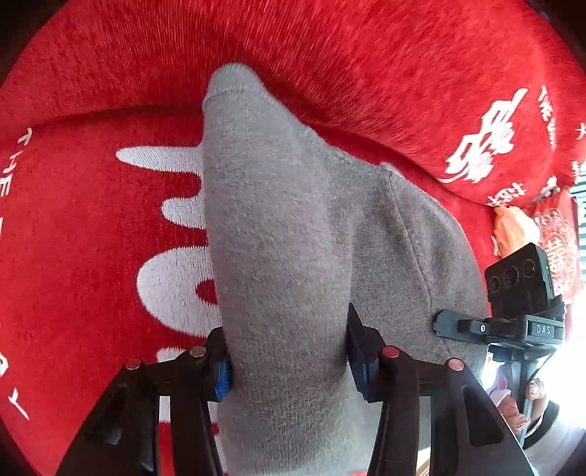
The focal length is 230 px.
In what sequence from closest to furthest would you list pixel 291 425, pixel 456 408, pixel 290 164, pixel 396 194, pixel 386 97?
1. pixel 456 408
2. pixel 291 425
3. pixel 290 164
4. pixel 386 97
5. pixel 396 194

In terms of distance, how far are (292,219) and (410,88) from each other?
142 mm

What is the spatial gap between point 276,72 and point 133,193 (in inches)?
5.16

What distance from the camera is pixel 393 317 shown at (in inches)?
5.88

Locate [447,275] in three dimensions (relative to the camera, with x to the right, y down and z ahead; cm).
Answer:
(13.9, 2.4, 17.1)

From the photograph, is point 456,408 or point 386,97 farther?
point 386,97

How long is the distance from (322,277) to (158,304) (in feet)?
0.361

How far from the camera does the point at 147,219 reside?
135 mm

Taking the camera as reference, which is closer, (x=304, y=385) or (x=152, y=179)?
(x=304, y=385)

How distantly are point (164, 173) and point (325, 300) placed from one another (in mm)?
148

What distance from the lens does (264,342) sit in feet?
0.281

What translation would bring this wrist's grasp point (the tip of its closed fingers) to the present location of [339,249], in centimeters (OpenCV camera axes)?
(3.2, -3.4, 2.7)

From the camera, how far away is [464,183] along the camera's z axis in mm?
280

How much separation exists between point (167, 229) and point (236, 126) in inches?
3.46

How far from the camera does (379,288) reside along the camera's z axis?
15.6 cm

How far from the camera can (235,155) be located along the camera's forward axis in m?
0.096

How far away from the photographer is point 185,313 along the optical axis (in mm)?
134

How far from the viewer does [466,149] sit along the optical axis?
196 mm

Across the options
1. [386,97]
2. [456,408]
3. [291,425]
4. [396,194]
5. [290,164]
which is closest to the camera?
[456,408]

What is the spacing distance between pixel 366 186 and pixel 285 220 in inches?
4.49

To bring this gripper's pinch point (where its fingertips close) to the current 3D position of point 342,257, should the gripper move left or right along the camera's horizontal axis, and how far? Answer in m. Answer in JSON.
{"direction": "right", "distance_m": 0.034}

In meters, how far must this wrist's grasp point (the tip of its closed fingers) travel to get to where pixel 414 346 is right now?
0.101

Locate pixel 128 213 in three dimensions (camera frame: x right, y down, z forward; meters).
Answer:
(-0.121, -0.025, 0.129)

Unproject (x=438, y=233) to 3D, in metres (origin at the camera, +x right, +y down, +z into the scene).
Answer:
(0.135, -0.014, 0.182)

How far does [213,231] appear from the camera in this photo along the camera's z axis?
0.317 ft

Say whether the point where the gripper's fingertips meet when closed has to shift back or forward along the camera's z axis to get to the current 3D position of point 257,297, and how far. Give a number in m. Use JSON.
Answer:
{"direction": "back", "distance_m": 0.042}

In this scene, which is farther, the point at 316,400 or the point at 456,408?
the point at 316,400
